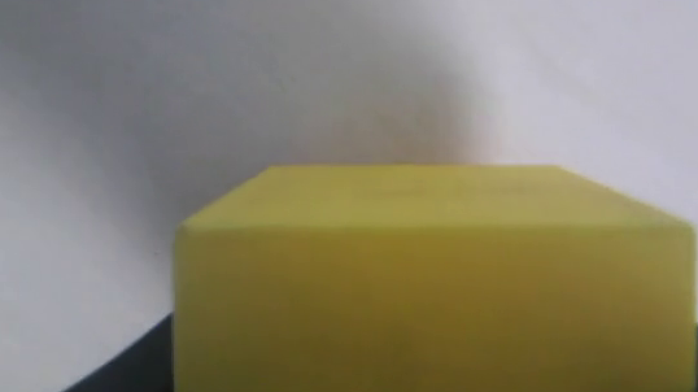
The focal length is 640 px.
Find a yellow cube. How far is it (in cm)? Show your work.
Pixel: (433, 314)
Edge pixels: (175, 316), (696, 316)
Apparent size = 696 - 175 = 521 px
Real size ~ 5.8 cm
Distance = focal length * real size / apparent size = 640 * 5.8 / 521 = 7.1 cm
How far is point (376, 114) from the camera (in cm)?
14.7
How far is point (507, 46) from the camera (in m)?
0.147
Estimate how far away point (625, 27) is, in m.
0.147
